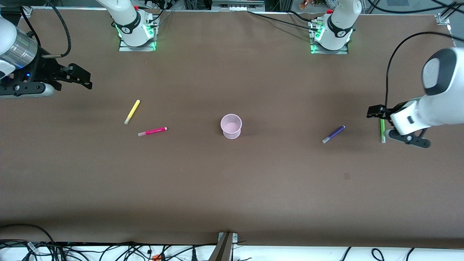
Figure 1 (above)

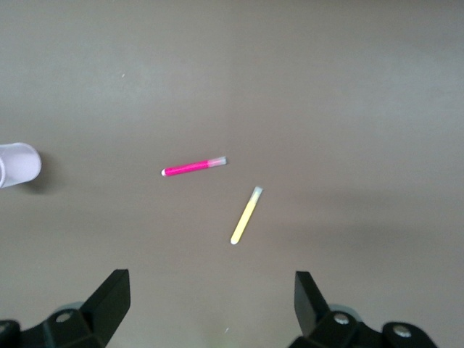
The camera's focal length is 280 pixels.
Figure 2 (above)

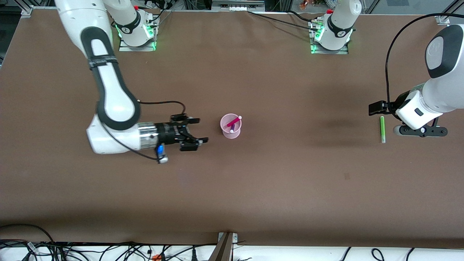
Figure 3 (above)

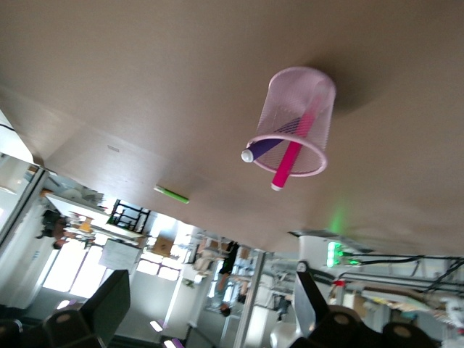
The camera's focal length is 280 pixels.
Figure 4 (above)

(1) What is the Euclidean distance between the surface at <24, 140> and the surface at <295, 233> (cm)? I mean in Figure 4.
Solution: Around 95.8 centimetres.
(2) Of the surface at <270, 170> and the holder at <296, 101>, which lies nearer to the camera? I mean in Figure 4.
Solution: Pretty sure it's the holder at <296, 101>.
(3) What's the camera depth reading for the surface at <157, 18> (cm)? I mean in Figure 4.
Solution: It's roughly 31.1 centimetres from the lens.
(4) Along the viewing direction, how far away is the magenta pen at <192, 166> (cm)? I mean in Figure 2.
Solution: Close to 57.6 centimetres.
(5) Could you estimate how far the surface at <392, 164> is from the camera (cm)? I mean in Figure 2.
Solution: It's roughly 56.5 centimetres from the lens.
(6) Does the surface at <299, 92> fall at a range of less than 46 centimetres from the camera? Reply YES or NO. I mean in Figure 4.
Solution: YES
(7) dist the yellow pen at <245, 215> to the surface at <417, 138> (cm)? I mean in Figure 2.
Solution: I'd say 37.6 centimetres.
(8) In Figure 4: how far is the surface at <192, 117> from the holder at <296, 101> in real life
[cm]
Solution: About 22.6 centimetres, straight-line.
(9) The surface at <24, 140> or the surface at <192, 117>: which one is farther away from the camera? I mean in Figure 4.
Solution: Probably the surface at <24, 140>.
